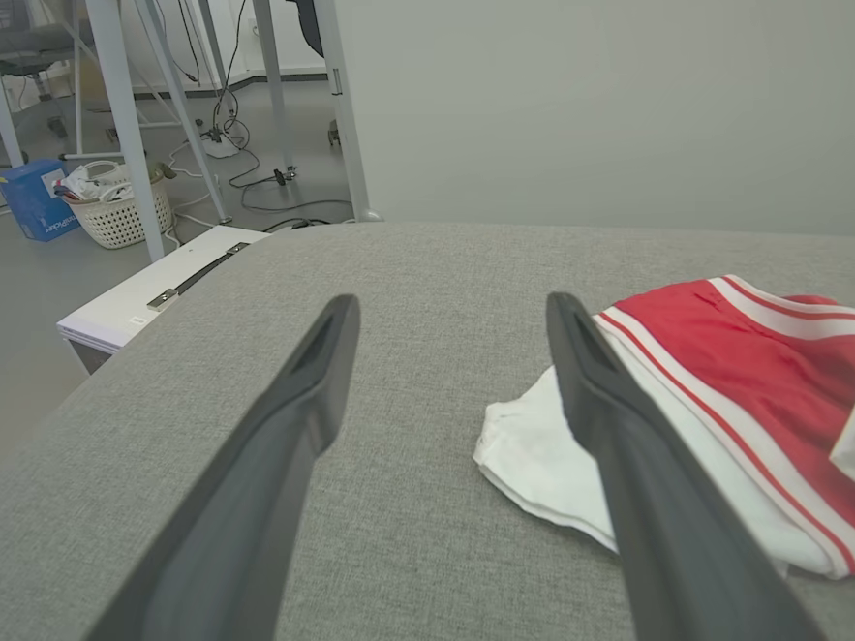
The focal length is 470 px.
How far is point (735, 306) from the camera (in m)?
0.273
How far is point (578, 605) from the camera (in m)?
0.167
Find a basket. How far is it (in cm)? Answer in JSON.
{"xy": [108, 218], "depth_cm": 120.6}
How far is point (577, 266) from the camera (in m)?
0.345
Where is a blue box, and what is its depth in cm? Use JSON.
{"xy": [44, 216], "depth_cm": 130.4}
